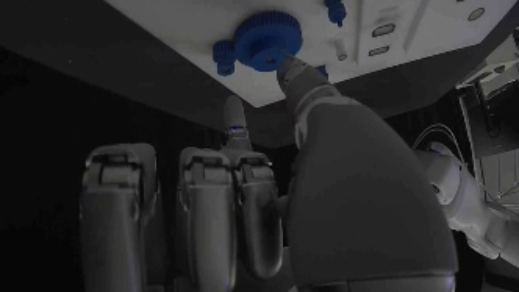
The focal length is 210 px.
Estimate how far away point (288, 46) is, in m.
0.176
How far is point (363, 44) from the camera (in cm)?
20.4
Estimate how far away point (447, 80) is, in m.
0.389
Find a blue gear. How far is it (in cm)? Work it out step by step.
Location: (261, 42)
Edge pixels: (236, 46), (301, 37)
Size in pixels = sqrt((301 - 236)^2 + (46 - 37)^2) = 66 px
True size ≈ 5.5 cm
Distance = focal length * true size / size in pixels = 210 * 5.5 / 66 = 17.5 cm
